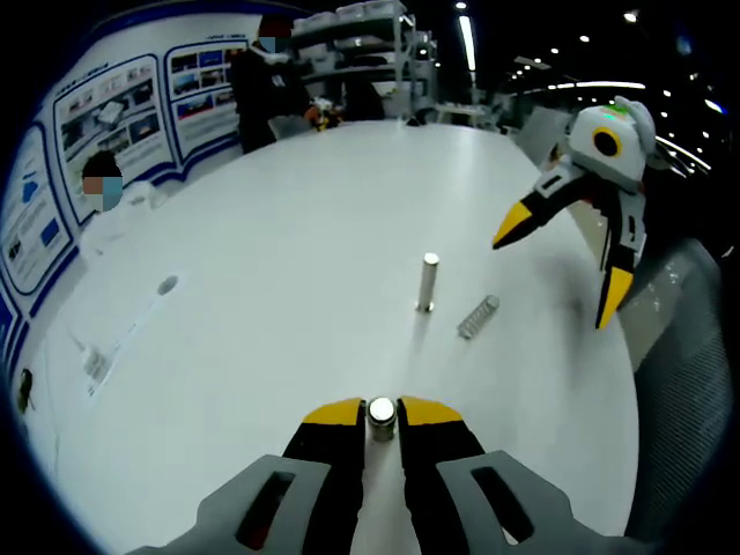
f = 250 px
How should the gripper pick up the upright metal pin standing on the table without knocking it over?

Center the open fingers around it and close them slowly and evenly so that it isn't tipped.

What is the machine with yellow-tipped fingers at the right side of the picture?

It is another robot gripper.

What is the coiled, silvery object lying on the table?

It is a metal spring.

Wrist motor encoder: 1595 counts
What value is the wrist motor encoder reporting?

The wrist motor encoder is reporting 1595 counts.

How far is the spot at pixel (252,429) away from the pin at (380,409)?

About 0.113 m.

